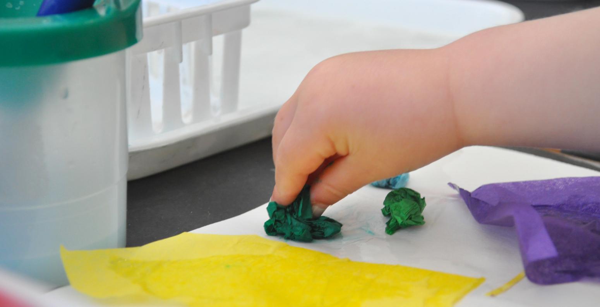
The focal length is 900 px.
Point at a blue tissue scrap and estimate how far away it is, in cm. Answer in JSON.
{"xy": [392, 181], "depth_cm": 40.4}
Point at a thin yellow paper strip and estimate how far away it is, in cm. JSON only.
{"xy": [506, 285], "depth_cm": 33.1}
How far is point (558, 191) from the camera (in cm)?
38.2
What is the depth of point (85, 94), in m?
0.30
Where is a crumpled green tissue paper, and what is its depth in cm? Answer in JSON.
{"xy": [299, 220], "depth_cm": 36.1}
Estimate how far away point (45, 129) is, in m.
0.30
